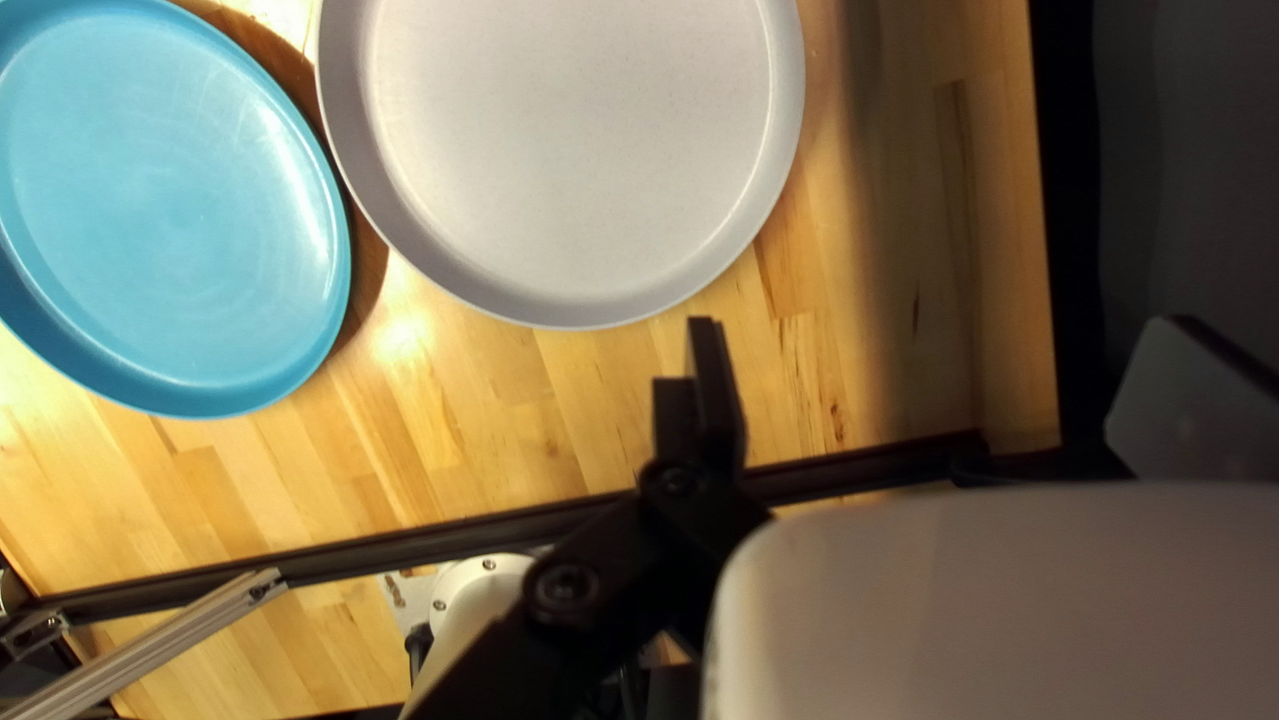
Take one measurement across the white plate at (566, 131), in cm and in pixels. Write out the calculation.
Physical size ≈ 24.3 cm
Edges: (339, 164), (790, 164)
Size in the image = 790 − 339 = 451 px
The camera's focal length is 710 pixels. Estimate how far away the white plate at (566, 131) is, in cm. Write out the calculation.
Distance from the camera = focal length × physical size ÷ size in the image = 710 × 24.3 ÷ 451 = 38.3 cm
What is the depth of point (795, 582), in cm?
7.1
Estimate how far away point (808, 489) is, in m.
0.448
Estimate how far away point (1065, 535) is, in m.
0.073
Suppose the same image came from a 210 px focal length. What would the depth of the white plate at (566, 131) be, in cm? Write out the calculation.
Distance from the camera = focal length × physical size ÷ size in the image = 210 × 24.3 ÷ 451 = 11.3 cm
